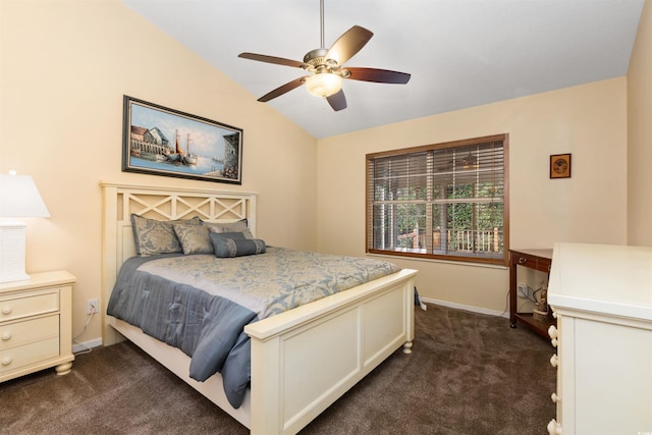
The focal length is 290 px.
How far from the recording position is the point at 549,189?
2.98 m

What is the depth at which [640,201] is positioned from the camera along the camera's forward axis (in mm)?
2150

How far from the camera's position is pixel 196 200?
3.28 meters

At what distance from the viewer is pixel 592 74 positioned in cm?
267

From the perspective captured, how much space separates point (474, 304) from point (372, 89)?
2.77 meters

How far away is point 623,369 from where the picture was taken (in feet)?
2.02

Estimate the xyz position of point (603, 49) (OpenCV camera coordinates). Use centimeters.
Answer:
(224, -135, 236)

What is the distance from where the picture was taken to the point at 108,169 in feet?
8.63

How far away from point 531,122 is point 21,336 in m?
4.62

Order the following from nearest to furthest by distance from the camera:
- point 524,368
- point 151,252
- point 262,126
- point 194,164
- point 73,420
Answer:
point 73,420 < point 524,368 < point 151,252 < point 194,164 < point 262,126

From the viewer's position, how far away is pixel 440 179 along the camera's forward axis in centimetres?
371

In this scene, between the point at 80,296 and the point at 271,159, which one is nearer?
the point at 80,296

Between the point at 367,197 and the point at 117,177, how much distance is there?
118 inches

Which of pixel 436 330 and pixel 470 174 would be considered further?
pixel 470 174

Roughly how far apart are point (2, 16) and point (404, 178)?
4.00 meters

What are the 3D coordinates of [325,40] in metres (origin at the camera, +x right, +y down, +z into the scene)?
(0.00, -1.61, 2.66)

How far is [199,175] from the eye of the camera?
3.27 meters

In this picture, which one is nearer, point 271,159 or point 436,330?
point 436,330

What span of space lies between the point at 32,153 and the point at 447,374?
3476 mm

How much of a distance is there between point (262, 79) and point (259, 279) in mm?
2642

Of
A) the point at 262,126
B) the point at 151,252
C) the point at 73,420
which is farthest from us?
the point at 262,126

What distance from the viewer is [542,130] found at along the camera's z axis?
3018mm

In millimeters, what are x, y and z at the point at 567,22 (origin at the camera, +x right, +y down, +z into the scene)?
(1777, -1429, 2154)
